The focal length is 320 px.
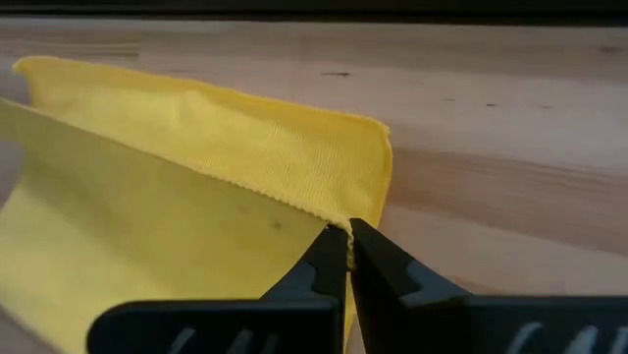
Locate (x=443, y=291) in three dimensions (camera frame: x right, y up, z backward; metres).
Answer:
(0.023, -0.021, -0.060)

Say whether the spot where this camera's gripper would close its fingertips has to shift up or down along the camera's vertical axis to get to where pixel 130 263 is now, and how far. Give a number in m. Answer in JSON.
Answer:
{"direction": "down", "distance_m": 0.037}

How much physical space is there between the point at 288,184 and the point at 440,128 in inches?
3.40

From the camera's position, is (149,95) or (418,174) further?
(149,95)

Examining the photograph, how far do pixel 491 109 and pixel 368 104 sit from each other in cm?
6.2

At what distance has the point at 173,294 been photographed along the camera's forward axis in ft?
0.641

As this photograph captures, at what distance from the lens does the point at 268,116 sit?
0.635 ft

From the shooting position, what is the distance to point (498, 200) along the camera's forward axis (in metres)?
0.152

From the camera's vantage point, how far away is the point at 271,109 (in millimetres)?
194

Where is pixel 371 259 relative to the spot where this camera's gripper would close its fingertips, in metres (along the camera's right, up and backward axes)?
(0.002, 0.000, 0.033)

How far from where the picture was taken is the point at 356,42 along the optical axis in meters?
0.185

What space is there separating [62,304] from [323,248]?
237mm

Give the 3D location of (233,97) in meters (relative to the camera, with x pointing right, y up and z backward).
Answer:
(-0.055, 0.052, -0.203)

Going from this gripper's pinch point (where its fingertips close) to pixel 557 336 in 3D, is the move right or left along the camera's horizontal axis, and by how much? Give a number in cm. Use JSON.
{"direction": "right", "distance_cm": 1.7}

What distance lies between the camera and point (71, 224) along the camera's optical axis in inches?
9.02

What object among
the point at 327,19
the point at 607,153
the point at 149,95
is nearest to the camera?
the point at 607,153

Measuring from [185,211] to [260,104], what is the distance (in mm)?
80

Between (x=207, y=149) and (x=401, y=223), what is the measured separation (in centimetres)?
12.6

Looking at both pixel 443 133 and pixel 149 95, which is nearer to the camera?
pixel 443 133

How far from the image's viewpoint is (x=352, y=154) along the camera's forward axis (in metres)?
0.173

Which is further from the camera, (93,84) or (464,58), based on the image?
(93,84)

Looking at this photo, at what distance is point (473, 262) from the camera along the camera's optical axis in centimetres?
15.2

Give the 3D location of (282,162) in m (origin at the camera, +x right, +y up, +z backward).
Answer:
(-0.022, 0.010, -0.185)

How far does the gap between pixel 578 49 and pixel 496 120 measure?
47 millimetres

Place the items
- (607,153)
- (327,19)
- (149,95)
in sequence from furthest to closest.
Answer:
(149,95)
(327,19)
(607,153)

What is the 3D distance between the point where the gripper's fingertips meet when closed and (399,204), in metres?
0.066

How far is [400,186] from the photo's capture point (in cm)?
16.8
